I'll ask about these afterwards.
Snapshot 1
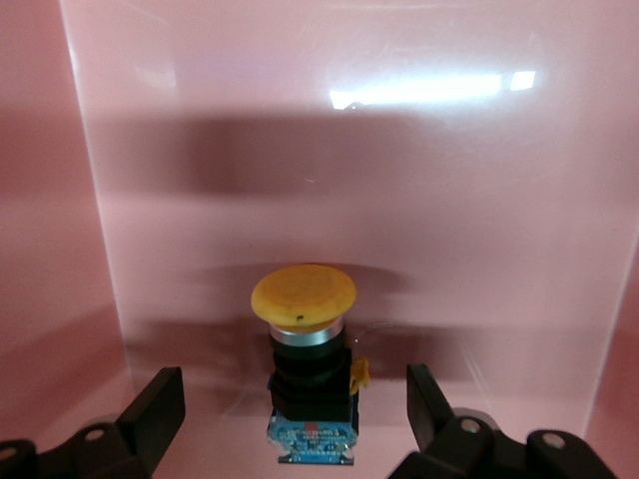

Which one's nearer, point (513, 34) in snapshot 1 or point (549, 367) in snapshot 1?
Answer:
point (513, 34) in snapshot 1
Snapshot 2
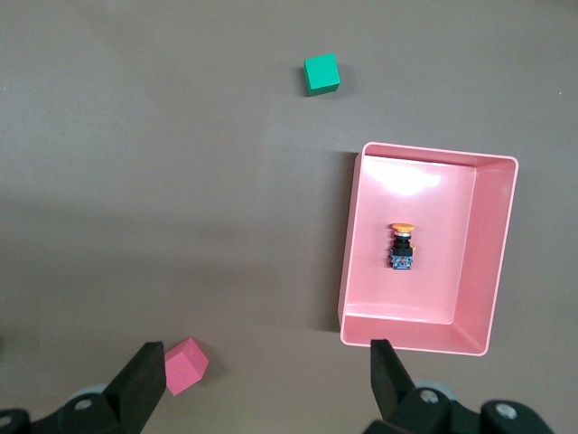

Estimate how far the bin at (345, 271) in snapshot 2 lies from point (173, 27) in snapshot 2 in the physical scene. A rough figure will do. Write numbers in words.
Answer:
five hundred twelve millimetres
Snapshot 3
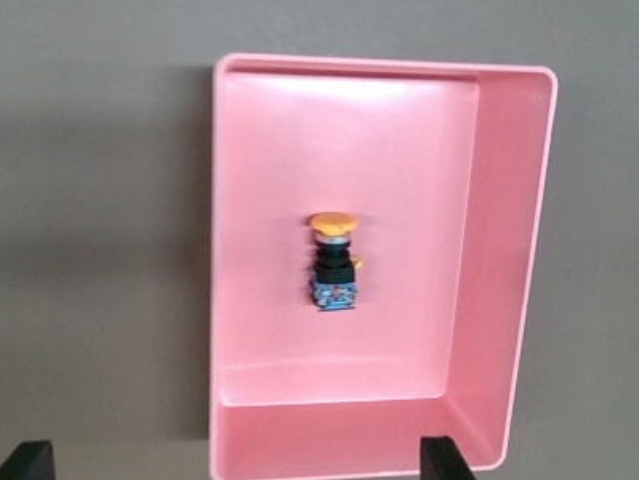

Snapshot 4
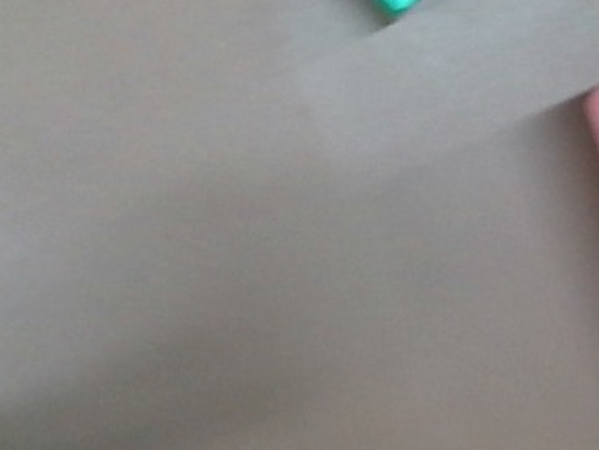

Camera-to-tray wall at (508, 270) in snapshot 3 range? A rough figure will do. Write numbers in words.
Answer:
five hundred seven millimetres
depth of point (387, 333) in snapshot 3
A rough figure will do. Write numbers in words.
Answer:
five hundred eighty-three millimetres
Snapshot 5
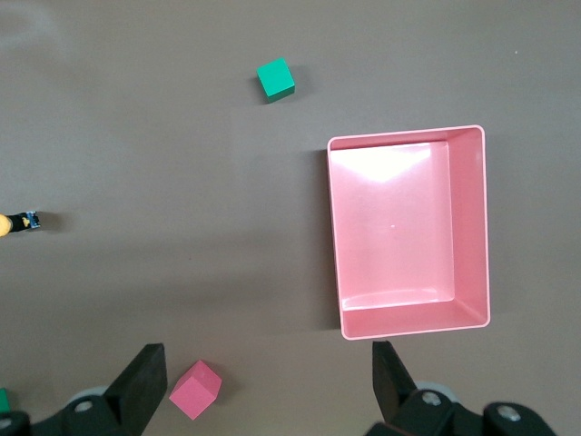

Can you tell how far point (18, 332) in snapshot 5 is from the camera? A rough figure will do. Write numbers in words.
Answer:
six hundred fifty-five millimetres
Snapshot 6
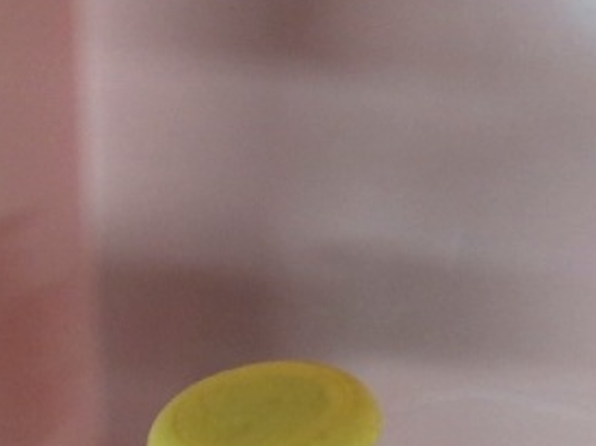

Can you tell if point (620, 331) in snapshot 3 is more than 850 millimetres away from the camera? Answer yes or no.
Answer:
no
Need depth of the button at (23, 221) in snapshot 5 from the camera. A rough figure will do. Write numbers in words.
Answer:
six hundred two millimetres
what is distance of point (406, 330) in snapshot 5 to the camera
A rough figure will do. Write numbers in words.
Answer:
five hundred sixty-nine millimetres
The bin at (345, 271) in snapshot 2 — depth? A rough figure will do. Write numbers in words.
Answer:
six hundred three millimetres
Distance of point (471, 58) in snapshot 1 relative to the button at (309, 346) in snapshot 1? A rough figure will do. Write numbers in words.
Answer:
one hundred seventeen millimetres
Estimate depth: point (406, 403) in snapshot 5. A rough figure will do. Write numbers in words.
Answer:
one hundred four millimetres
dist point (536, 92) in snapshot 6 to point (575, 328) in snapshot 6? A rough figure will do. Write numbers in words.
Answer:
seventy-six millimetres
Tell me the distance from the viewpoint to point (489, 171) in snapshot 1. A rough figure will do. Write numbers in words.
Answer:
one hundred forty-two millimetres
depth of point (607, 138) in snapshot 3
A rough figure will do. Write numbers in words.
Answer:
five hundred seventy-three millimetres
